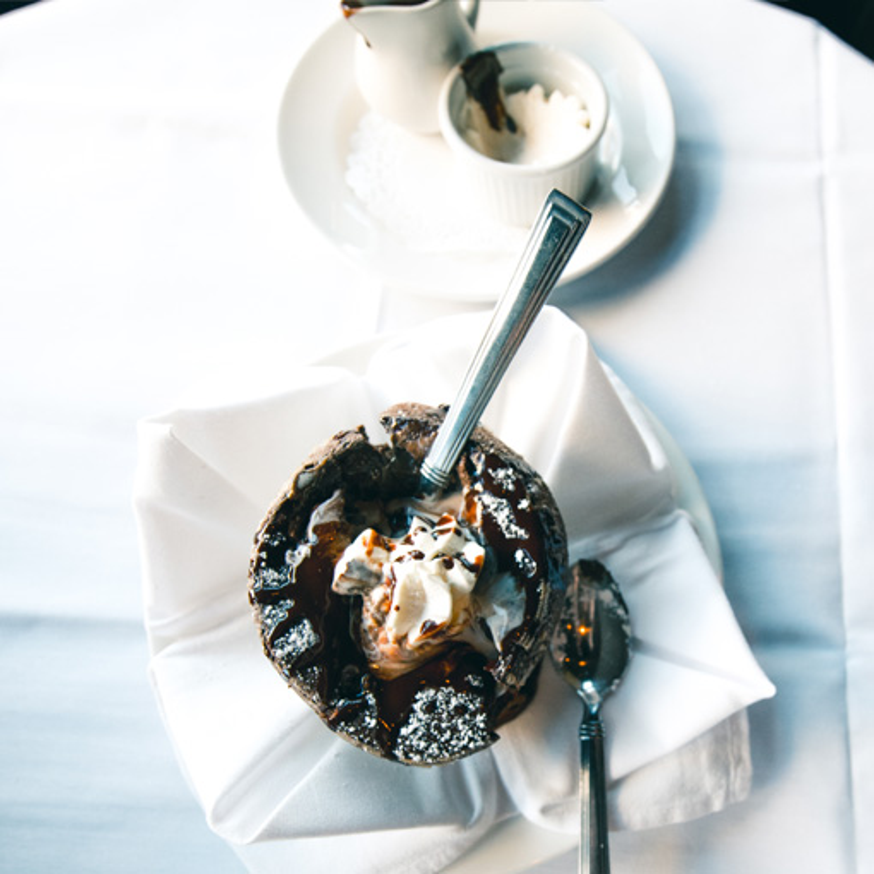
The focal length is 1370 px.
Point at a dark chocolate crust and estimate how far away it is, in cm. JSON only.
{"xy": [328, 616], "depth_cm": 47.8}
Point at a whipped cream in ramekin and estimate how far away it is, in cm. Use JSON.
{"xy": [532, 127], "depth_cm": 61.3}
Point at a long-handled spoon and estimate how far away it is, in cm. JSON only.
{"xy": [508, 328], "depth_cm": 48.2}
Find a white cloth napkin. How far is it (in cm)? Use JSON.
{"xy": [537, 751], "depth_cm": 50.5}
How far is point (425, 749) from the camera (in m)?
0.464
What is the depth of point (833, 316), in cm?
60.4
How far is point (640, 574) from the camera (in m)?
0.527
